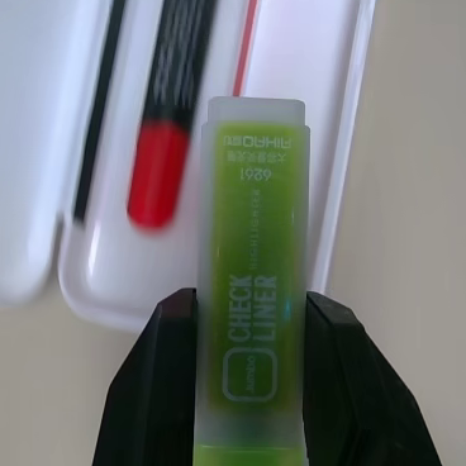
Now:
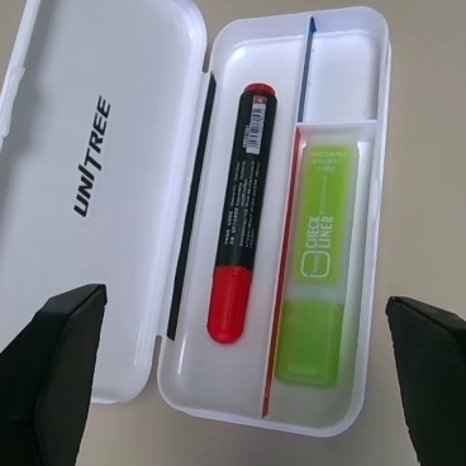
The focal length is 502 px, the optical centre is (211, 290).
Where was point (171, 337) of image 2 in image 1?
[79, 223]
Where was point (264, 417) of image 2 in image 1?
hidden
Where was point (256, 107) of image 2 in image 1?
out of view
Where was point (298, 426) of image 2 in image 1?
hidden
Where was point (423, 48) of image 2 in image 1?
out of view
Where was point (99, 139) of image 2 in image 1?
out of view
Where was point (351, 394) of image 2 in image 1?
hidden
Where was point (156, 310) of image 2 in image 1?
[60, 187]
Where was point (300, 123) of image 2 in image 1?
out of view
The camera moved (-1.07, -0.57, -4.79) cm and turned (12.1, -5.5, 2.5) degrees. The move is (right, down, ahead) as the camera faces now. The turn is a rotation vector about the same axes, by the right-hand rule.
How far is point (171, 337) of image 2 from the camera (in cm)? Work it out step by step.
Match in image 1: (79, 223)
Lens distortion: small
With the camera's turn undone = (79, 223) rotated by (-12.1, 5.5, -2.5) degrees = (130, 334)
Parallax in x = 130 - 171 = -41 px
Pixels from centre = 130 - 211 = -81 px
Depth = (focal length * move right - pixels from centre * move ahead) / parallax = (502 * (-1.07) - (-81) * (-4.79)) / (-41) = (-537.14 - 387.99) / (-41) = -925.13 / (-41) = 22.6 cm
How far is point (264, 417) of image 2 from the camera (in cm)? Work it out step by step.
Match in image 1: hidden, so can't triangulate
Depth ~ 21.0 cm
